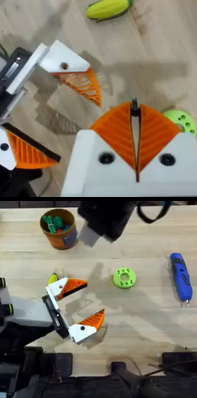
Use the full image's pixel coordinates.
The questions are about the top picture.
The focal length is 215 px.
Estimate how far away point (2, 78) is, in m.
0.257
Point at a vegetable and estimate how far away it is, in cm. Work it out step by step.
Pixel: (108, 9)
Edges: (85, 11), (127, 11)
Apparent size = 127 - 85 = 42 px
Actual size: about 8.0 cm
Depth = focal length * actual size / apparent size = 215 * 8.0 / 42 = 41.0 cm
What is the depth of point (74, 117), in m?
0.461
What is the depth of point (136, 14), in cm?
43.0
